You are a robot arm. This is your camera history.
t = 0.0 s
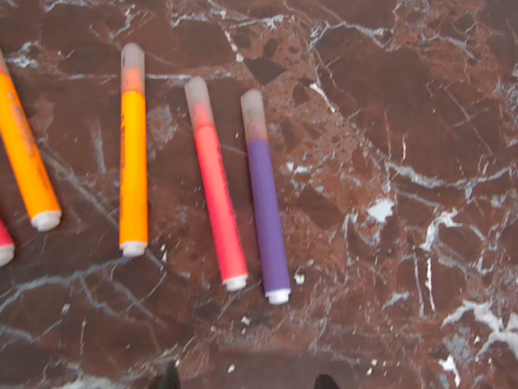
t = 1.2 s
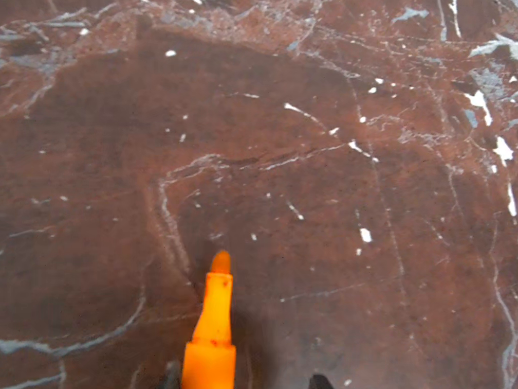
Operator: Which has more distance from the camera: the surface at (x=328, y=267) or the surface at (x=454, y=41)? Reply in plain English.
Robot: My answer is the surface at (x=454, y=41).
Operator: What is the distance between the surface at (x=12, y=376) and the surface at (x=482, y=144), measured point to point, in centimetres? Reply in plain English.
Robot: Somewhere around 19.4 cm.
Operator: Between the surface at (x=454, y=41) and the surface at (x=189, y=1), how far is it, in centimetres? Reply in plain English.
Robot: Roughly 12.6 cm.
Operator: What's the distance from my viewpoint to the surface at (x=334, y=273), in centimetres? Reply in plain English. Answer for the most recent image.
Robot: Somewhere near 12.7 cm.
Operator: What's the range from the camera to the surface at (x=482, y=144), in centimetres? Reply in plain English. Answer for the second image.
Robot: Roughly 16.0 cm.
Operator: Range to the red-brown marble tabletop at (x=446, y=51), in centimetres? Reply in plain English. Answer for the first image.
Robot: The red-brown marble tabletop at (x=446, y=51) sits about 31.4 cm away.
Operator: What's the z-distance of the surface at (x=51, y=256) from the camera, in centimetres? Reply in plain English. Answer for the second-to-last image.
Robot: Looks like 19.4 cm.
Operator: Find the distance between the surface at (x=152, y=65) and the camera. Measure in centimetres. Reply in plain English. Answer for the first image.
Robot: Estimated at 24.8 cm.
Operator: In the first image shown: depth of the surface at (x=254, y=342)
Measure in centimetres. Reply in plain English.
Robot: It's roughly 20.4 cm from the lens.
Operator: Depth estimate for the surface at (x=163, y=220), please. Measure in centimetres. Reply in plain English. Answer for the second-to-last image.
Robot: 21.5 cm from the camera.
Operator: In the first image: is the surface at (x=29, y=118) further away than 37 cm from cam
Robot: Nope.
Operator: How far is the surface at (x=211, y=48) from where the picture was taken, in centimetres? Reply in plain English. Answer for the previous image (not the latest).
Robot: The surface at (x=211, y=48) sits about 26.2 cm away.
